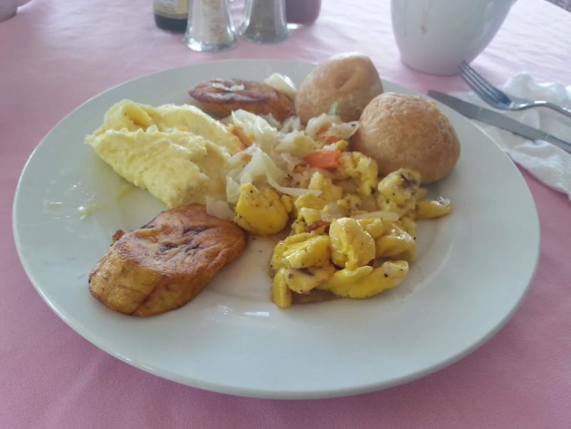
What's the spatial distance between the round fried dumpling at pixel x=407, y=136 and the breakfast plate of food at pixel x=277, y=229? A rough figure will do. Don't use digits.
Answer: nine centimetres
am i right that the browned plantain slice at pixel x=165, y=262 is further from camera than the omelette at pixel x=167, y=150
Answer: no
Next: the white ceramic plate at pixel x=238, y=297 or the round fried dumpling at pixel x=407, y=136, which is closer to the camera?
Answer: the white ceramic plate
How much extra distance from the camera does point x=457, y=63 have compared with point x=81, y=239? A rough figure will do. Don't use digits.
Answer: nineteen centimetres
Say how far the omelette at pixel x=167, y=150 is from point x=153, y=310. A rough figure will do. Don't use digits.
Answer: twelve centimetres
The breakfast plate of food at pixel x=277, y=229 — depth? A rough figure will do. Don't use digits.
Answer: thirty-eight centimetres
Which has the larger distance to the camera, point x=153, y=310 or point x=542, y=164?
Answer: point x=542, y=164
